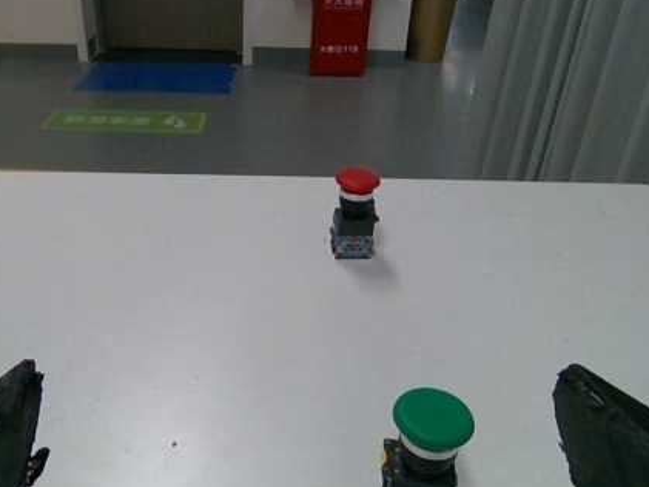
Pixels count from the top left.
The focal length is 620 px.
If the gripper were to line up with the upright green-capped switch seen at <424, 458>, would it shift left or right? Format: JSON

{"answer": "right"}

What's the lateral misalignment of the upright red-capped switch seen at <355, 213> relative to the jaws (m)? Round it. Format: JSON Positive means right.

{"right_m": 0.09}

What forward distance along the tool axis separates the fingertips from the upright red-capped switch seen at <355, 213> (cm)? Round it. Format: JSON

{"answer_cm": 39}

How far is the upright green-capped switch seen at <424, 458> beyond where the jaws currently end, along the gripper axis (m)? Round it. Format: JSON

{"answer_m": 0.12}

